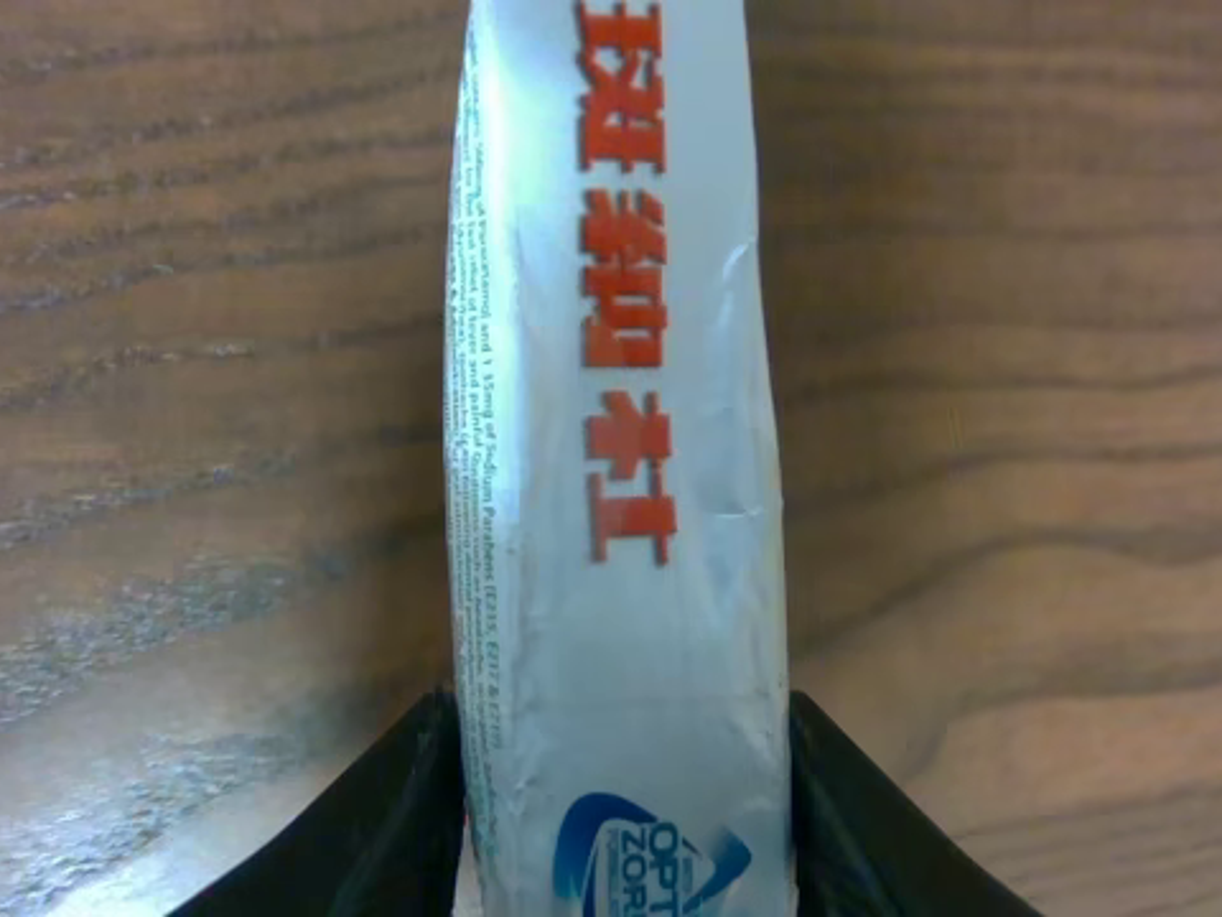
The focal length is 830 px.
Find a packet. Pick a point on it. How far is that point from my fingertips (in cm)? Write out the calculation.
Where the fingertips would meet: pixel (612, 758), depth ≈ 9.5 cm
Packet: pixel (612, 459), depth ≈ 8.0 cm
Ahead = object depth - fingertip depth = 8.0 - 9.5 = -1.5 cm
Right of the fingertips ≈ 0.0 cm
Down from the fingertips ≈ -3.4 cm
Straight-line distance = √(ahead² + right² + down²) = √((-1.5)² + 0.0² + (-3.4)²) = 3.7 cm
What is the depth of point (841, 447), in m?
0.126
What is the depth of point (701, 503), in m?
0.082
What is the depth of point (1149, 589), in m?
0.136
